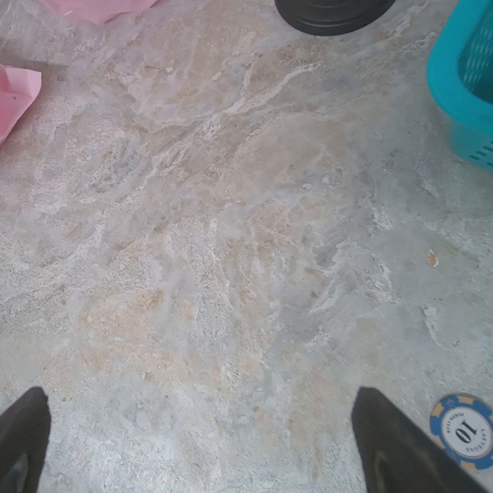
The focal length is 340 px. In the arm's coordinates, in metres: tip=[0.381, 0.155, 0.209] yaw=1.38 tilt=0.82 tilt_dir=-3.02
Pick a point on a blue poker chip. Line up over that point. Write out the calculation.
Blue poker chip: at (465, 425)
Where the gripper would land: (279, 346)
Error right in the image ≈ 0.119 m
Error up in the image ≈ -0.041 m
Image right, in the arm's axes = (cos(yaw), sin(yaw)) = (cos(1.38), sin(1.38)) = (0.190, 0.982)
Image up, in the arm's axes = (-sin(yaw), cos(yaw)) = (-0.982, 0.190)
Move = error right · image right + error up · image up = 0.119 · (0.190, 0.982) + (-0.041) · (-0.982, 0.190) = (0.063, 0.109) m
New position = tip + move = (0.381, 0.155) + (0.063, 0.109) = (0.444, 0.264) m
Length of the move = √(0.063² + 0.109²) = 0.126 m
Lined up to begin with (within 0.02 m)? 0.126 ≥ 0.02, so no
